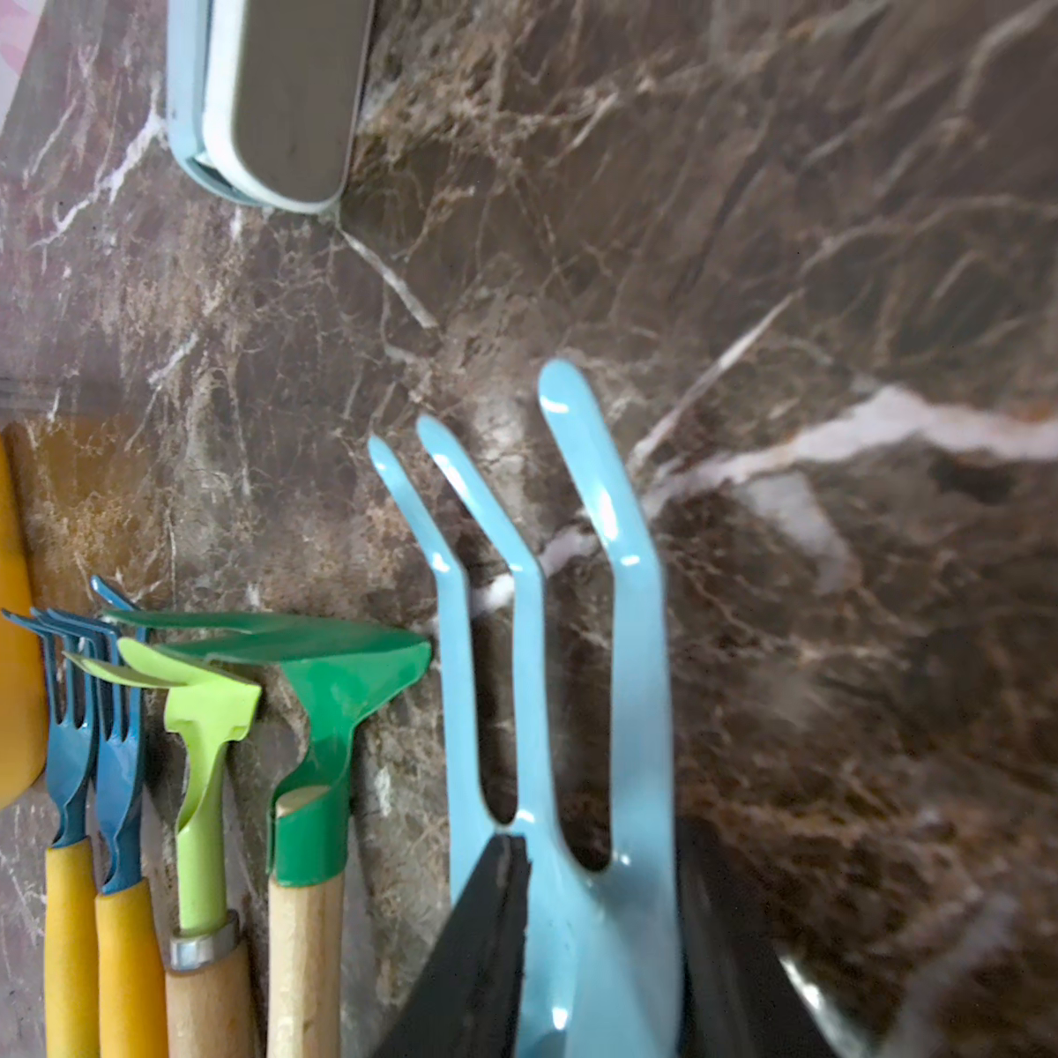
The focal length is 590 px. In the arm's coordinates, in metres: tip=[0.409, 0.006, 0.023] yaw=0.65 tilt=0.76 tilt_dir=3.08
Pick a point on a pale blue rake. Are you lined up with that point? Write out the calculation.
Pale blue rake: at (605, 942)
Spot straight below the gripper: (614, 874)
Error right in the image ≈ 0.000 m
Error up in the image ≈ -0.008 m
Image right, in the arm's axes = (cos(yaw), sin(yaw)) = (cos(0.65), sin(0.65)) = (0.796, 0.605)
Image up, in the arm's axes = (-sin(yaw), cos(yaw)) = (-0.605, 0.796)
Move = error right × image right + error up × image up = 0.000 × (0.796, 0.605) + (-0.008) × (-0.605, 0.796) = (0.005, -0.006) m
Goal = tip + move = (0.409, 0.006) + (0.005, -0.006) = (0.414, 0.000) m
Distance to move = √(0.005² + (-0.006)²) = 0.008 m
Lined up (within 0.02 m)? 0.008 < 0.02, so yes
